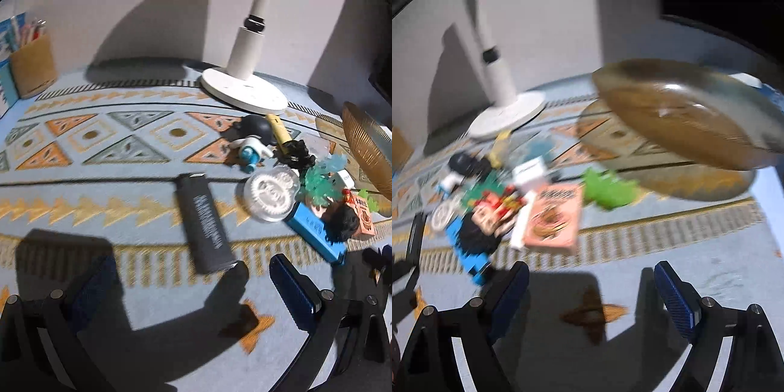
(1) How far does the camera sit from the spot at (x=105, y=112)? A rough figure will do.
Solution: 200 mm.
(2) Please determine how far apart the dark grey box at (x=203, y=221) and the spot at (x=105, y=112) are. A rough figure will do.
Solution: 188 mm.
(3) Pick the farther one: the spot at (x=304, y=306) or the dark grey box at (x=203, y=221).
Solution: The dark grey box at (x=203, y=221).
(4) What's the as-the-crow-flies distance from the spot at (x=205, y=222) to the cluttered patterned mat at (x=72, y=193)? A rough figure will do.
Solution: 116 mm.
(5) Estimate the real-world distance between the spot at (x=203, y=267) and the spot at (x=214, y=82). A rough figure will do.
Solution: 264 mm.
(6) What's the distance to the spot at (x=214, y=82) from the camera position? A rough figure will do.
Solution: 252 mm.
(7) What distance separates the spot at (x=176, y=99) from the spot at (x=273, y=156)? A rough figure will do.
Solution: 149 mm.
